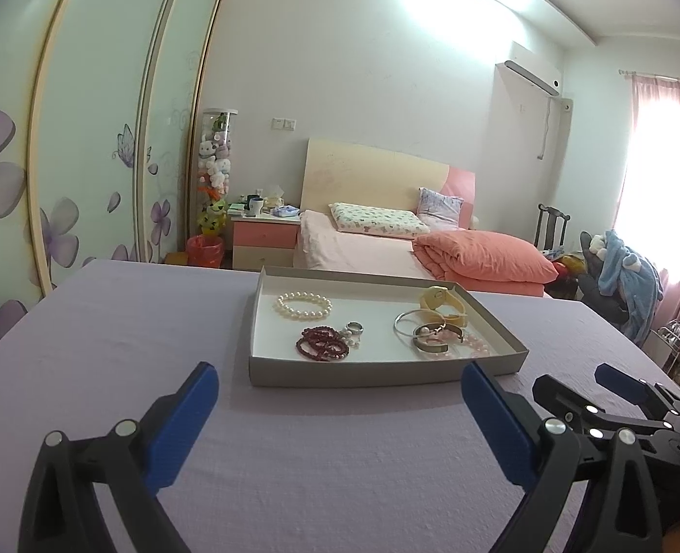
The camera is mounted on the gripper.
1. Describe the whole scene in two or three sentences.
A shallow grey-edged tray of jewellery, including a string of white beads and some bracelets, sits on a lilac cloth in a bedroom. Behind it are a bed with pink bedding, a bedside cabinet and a wall-mounted air conditioner. Black gripper parts with blue pads show at the bottom and right of the view.
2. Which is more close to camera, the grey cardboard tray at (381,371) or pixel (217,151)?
grey cardboard tray at (381,371)
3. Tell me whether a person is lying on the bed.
No, nobody is lying on the bed.
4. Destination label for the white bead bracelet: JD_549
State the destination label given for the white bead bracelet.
The destination label for the white bead bracelet is JD_549.
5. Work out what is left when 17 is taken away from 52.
35 is left.
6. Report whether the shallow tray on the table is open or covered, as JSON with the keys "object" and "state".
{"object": "shallow tray", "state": "open"}
